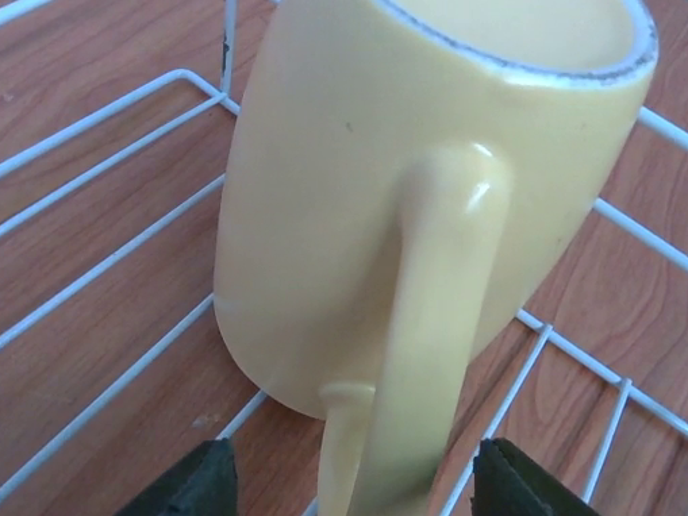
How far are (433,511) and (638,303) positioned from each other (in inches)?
4.45

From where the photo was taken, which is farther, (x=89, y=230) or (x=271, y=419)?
(x=89, y=230)

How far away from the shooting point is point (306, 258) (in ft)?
0.313

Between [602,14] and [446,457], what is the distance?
4.78 inches

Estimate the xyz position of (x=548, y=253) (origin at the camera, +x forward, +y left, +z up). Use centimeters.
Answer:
(9.0, -3.5, 0.1)

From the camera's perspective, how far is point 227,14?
0.186 metres

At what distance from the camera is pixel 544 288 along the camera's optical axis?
0.630 ft

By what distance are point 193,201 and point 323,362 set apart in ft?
0.310

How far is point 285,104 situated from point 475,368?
117 mm

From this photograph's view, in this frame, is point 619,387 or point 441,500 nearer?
point 441,500

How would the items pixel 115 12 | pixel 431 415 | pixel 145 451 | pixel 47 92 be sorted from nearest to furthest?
pixel 431 415
pixel 145 451
pixel 47 92
pixel 115 12

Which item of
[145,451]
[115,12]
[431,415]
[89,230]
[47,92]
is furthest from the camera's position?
[115,12]

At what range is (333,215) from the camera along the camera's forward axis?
87 mm

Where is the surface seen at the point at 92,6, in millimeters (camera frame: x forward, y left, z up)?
(226, 106, 106)

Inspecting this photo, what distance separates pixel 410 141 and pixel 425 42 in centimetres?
1.3

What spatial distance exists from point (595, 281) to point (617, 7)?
0.133 metres

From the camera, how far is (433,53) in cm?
6.8

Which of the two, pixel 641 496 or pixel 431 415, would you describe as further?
pixel 641 496

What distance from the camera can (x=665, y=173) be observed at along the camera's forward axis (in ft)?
0.775

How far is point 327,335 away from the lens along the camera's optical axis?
106 mm

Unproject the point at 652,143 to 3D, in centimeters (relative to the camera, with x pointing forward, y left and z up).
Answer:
(24.5, -14.3, 5.3)

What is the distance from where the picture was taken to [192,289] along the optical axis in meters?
0.168

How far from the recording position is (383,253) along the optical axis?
0.282ft
